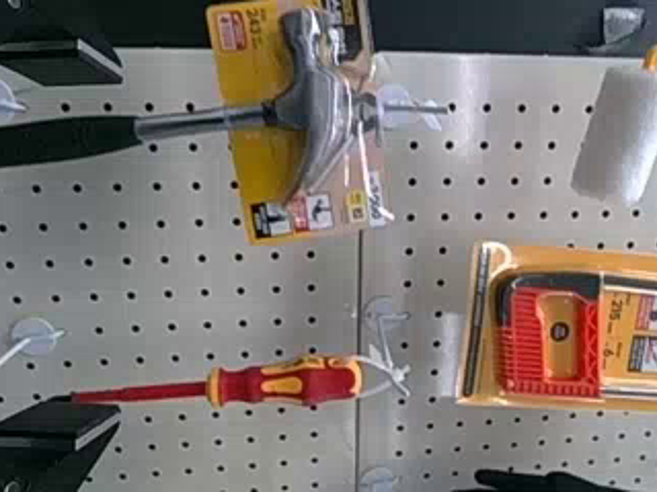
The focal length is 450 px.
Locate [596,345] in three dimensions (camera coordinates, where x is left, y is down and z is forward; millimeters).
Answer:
(-191, 71, 312)

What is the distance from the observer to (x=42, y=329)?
1.175 ft

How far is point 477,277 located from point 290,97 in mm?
175

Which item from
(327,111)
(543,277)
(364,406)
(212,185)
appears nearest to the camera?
(327,111)

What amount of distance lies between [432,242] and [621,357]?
165 millimetres

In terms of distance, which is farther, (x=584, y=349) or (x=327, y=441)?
(x=327, y=441)

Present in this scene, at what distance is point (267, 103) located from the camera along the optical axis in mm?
254

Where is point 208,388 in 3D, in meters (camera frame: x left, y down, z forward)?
(0.077, 0.092, 0.285)

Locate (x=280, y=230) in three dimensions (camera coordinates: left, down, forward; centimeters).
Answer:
(3.0, -1.0, 27.5)

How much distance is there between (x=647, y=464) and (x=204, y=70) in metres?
0.577

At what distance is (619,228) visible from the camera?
15.13 inches

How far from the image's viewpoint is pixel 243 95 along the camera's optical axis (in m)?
0.259

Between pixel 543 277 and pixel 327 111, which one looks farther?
pixel 543 277

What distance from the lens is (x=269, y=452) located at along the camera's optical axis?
0.413 meters

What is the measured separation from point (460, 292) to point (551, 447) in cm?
20.6

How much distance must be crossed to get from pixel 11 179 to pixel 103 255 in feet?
0.275

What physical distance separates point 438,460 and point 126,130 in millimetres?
402

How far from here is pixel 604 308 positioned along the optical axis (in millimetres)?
319

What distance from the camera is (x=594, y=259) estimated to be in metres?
0.313

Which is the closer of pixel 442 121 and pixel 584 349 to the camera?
pixel 584 349

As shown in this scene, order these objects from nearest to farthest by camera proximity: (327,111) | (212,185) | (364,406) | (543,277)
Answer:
(327,111) → (543,277) → (212,185) → (364,406)

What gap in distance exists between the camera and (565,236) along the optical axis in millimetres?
383

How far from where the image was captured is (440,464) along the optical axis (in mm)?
438
